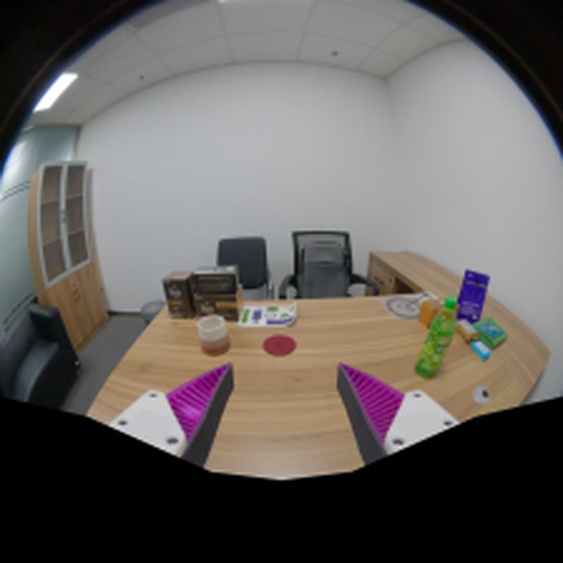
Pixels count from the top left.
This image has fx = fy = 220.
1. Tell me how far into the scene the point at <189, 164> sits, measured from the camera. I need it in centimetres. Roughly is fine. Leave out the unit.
155
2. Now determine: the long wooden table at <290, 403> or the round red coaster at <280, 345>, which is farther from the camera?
round red coaster
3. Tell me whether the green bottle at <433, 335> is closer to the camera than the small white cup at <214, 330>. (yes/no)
Yes.
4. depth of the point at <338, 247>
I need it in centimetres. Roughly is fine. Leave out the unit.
137
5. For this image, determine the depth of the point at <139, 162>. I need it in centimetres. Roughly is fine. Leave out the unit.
148
